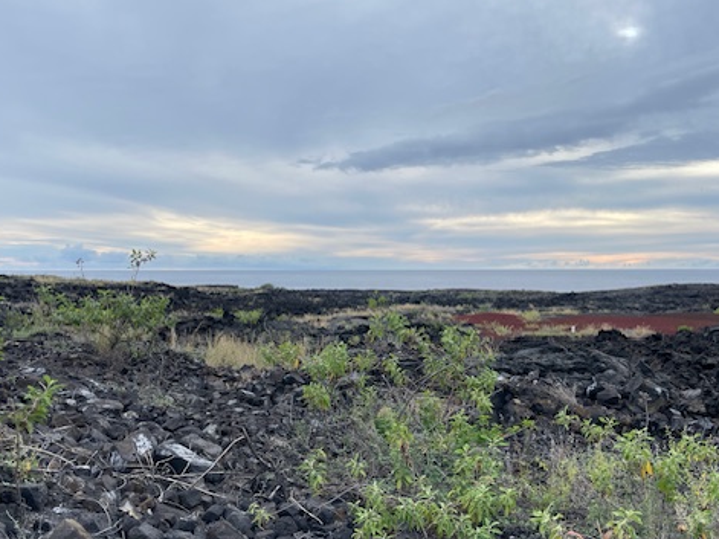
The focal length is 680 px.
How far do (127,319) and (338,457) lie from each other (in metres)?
5.51

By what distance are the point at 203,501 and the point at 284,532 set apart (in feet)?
2.28

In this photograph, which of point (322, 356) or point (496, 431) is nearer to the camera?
point (496, 431)

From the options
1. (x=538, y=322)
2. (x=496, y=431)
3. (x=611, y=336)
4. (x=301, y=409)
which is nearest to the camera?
(x=496, y=431)

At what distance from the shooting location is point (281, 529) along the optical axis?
4448mm

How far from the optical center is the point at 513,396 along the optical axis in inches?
371

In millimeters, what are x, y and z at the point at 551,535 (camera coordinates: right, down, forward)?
(1064, 1470, 3676)

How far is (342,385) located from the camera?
8.89 m

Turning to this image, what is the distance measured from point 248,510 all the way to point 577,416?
551 cm

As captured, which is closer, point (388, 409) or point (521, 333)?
point (388, 409)

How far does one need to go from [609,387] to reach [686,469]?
17.3 ft

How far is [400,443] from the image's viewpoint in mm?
5414

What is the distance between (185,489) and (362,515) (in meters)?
1.45

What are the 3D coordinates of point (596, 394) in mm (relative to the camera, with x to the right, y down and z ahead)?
(3530, 1872, 9910)

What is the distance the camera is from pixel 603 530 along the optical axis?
4760mm

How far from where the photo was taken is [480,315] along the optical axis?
27975 mm

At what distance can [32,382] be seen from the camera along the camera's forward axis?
276 inches

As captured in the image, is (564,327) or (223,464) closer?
(223,464)

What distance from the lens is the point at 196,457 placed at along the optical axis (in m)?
5.49

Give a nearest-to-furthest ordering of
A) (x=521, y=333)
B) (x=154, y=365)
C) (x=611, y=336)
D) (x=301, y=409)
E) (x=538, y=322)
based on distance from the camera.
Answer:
(x=301, y=409) < (x=154, y=365) < (x=611, y=336) < (x=521, y=333) < (x=538, y=322)

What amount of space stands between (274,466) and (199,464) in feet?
2.17

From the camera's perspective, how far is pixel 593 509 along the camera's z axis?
15.7 feet

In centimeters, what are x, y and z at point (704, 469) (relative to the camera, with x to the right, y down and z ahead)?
(282, 164, 538)
